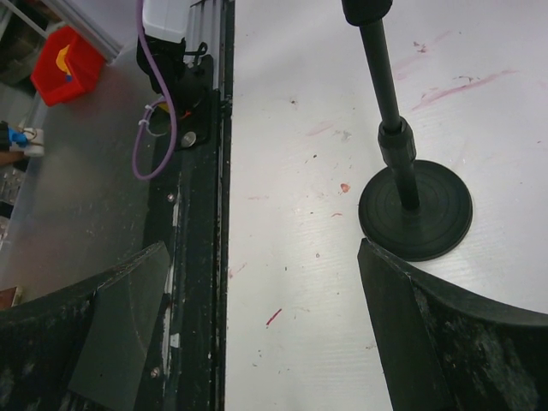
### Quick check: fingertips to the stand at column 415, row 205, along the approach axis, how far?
Approximately 13.1 centimeters

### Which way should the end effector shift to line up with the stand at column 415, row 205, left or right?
Right

